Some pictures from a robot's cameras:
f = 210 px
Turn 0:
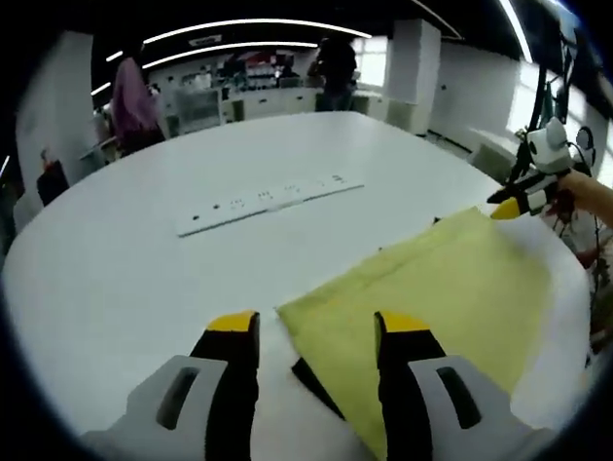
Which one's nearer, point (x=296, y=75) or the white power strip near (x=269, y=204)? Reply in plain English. I'd say the white power strip near (x=269, y=204).
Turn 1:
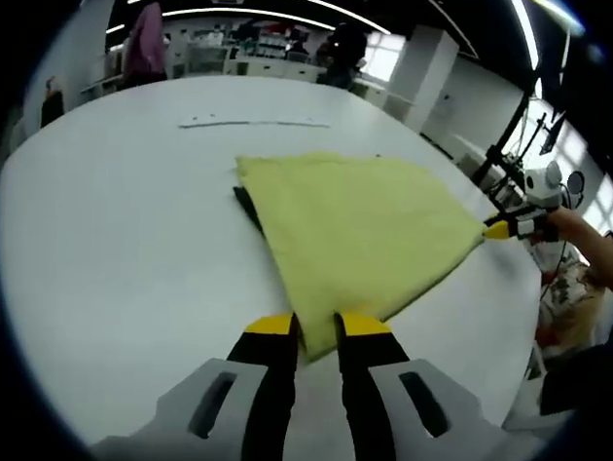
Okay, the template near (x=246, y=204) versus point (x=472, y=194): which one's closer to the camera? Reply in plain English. The template near (x=246, y=204) sits closer.
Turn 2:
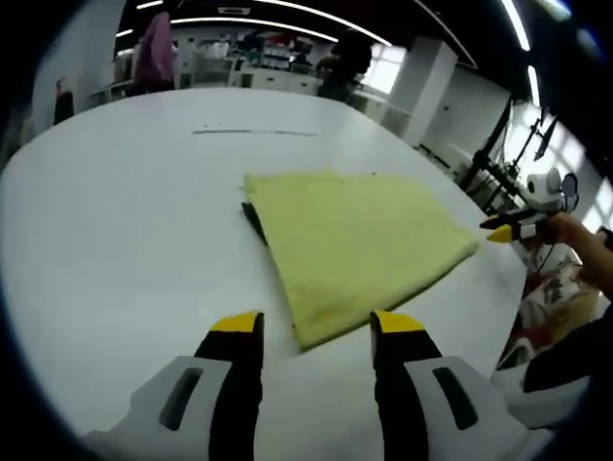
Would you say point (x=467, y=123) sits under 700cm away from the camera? Yes
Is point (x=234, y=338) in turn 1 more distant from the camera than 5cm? Yes
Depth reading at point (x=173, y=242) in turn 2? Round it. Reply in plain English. Estimated at 17cm.
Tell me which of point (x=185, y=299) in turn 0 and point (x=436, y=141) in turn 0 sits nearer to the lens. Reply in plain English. The nearer one is point (x=185, y=299) in turn 0.
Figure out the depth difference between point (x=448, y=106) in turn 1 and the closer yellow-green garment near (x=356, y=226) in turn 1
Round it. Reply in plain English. Looks like 300cm.
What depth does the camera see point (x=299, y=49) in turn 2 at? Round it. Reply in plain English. Looks like 366cm.
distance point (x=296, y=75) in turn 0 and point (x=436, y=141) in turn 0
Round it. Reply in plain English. Around 332cm, point to point.
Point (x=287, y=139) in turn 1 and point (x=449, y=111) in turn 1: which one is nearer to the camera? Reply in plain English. That's point (x=287, y=139) in turn 1.
